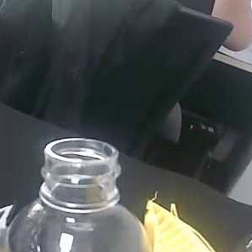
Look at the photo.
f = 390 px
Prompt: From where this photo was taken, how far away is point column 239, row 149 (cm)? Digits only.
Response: 155.5

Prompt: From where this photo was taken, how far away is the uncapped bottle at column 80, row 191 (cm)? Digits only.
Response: 10.0

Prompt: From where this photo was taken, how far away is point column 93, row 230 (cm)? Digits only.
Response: 9.9

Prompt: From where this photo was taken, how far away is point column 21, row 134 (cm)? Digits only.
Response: 44.0

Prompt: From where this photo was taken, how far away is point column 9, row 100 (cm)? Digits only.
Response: 69.9

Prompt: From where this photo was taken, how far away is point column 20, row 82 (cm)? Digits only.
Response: 68.0

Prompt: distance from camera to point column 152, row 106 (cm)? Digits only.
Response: 72.4

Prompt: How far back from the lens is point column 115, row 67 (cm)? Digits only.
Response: 66.2

